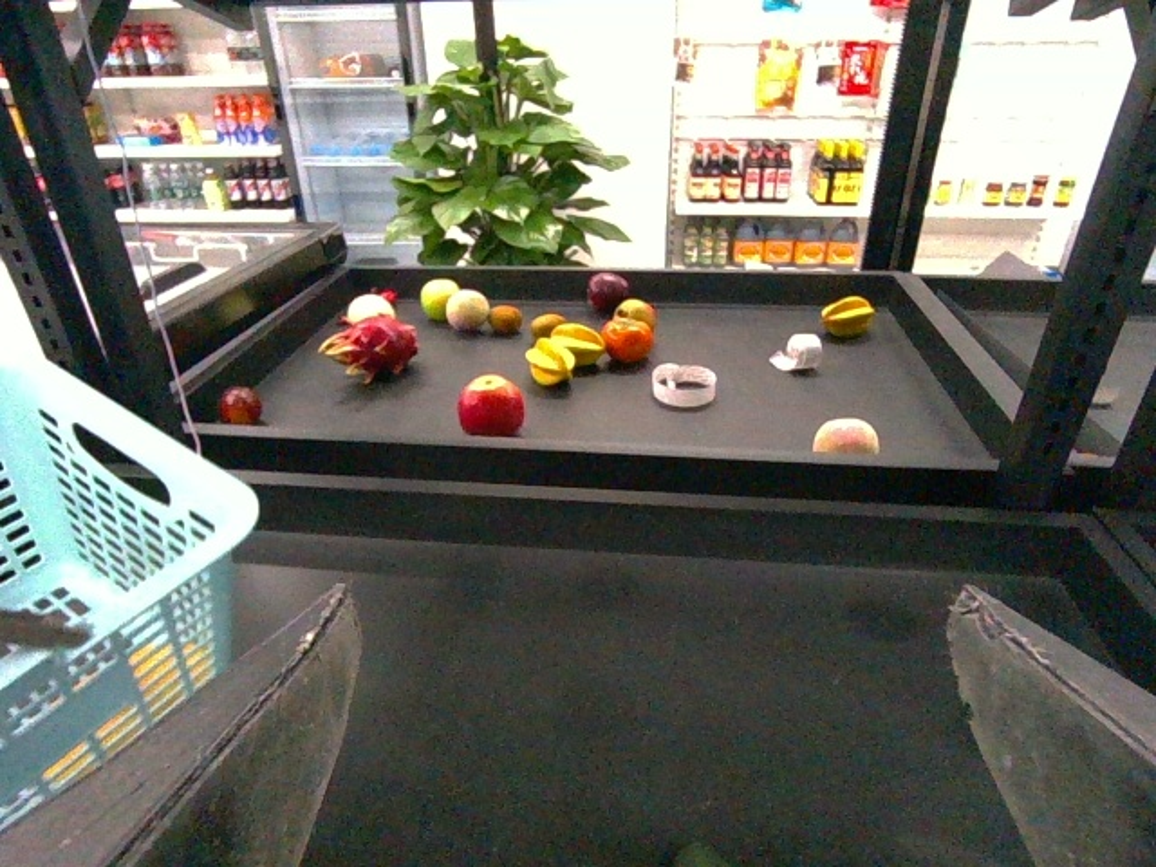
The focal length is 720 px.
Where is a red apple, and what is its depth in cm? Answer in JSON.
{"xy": [492, 405], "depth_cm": 98.3}
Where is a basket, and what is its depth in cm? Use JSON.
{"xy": [130, 564], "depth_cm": 56.6}
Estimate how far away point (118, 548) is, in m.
0.586
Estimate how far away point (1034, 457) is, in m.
0.723
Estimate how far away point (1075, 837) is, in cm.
7.5
